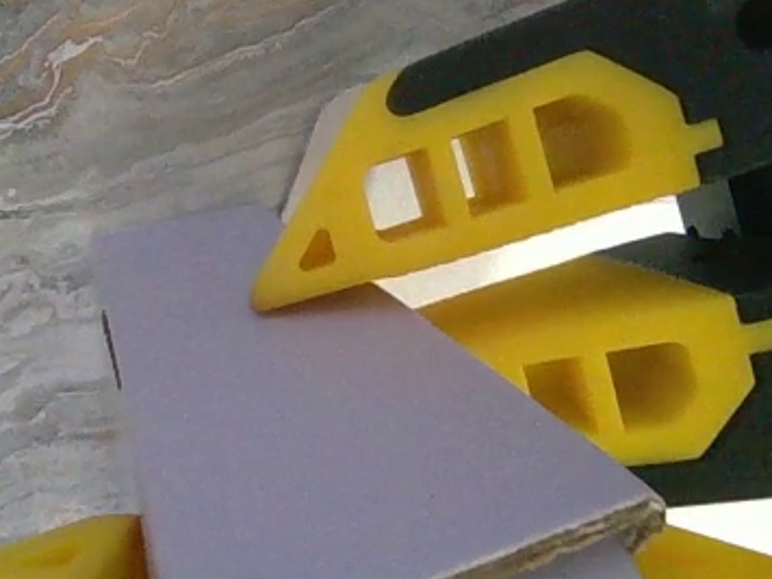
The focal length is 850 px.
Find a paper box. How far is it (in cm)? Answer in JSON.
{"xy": [391, 571], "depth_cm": 6.7}
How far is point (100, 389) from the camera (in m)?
0.196
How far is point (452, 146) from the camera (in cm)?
11.0
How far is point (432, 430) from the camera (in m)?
0.085
